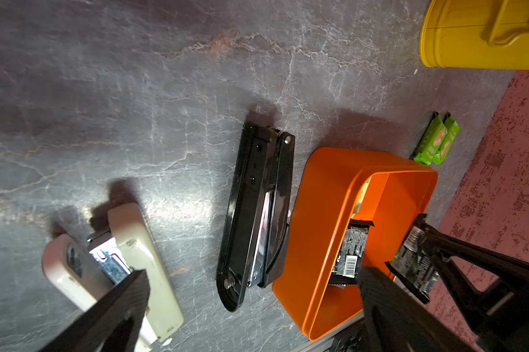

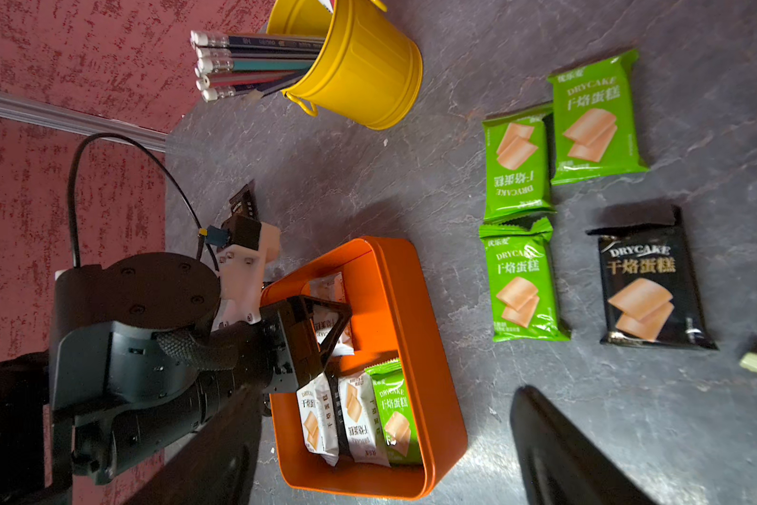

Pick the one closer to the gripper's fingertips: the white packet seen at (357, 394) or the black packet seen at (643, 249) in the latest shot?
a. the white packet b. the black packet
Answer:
b.
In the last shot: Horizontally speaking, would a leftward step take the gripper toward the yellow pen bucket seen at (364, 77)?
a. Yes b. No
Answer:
a.
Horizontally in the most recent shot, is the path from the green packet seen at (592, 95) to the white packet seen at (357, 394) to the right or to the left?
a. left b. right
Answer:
a.
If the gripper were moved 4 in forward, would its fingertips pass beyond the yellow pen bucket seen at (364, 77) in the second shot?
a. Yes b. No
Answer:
b.
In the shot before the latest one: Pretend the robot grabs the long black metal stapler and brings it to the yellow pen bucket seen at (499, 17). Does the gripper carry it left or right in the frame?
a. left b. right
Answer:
b.
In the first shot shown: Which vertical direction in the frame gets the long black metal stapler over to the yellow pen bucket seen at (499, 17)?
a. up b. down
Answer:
a.
